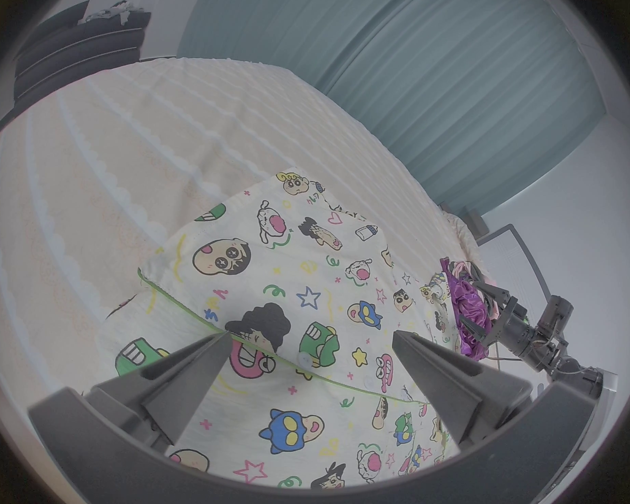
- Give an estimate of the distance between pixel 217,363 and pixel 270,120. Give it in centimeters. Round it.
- About 42 centimeters
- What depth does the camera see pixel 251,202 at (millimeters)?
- About 189 millimeters
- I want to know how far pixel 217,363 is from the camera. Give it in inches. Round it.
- About 3 inches
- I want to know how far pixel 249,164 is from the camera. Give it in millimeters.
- About 223 millimeters
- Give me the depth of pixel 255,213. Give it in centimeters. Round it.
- About 19 centimeters
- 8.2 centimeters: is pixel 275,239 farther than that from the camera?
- Yes
